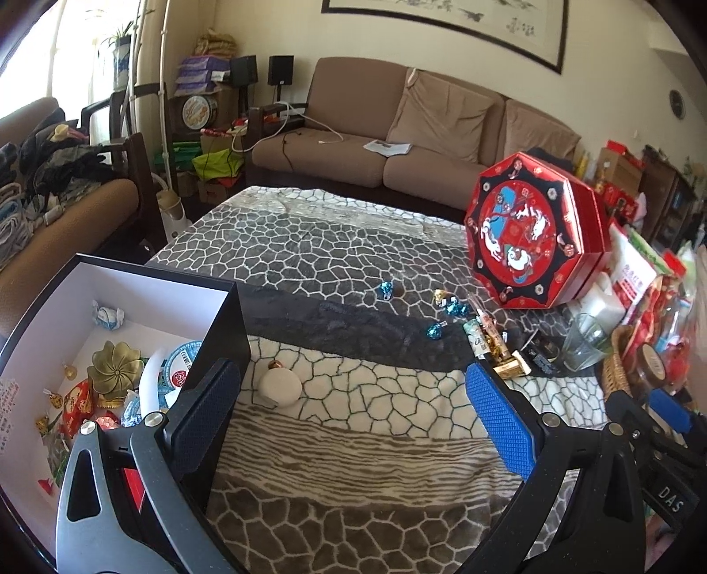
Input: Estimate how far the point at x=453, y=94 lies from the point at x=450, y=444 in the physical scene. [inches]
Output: 63.7
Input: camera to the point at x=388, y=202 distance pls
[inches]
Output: 44.7
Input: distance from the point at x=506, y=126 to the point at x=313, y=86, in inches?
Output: 47.5
